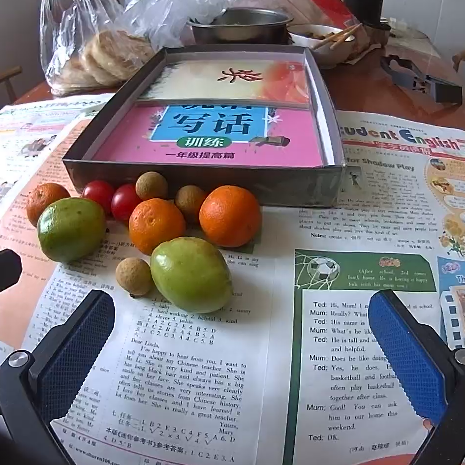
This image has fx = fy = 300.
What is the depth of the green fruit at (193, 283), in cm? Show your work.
True size ≈ 4.3 cm
Edges: (178, 237), (203, 312)
Size in pixels = √((203 - 178)² + (312 - 237)²) = 79 px
Distance = focal length · true size / size in pixels = 300 · 4.3 / 79 = 16.3 cm
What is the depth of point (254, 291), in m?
0.181
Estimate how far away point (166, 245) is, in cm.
16.6
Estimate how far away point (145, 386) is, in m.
0.136
